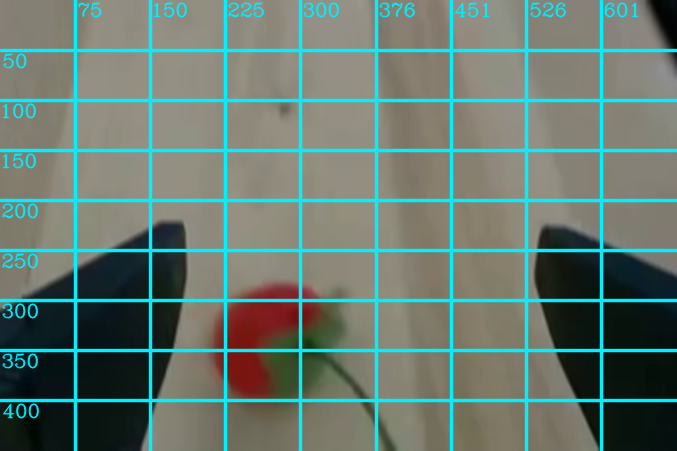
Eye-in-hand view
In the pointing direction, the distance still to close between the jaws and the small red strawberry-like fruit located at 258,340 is 0.9 inches.
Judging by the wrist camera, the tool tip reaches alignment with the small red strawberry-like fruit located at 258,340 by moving down.
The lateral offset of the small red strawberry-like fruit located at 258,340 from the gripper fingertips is 0.8 inches to the left.
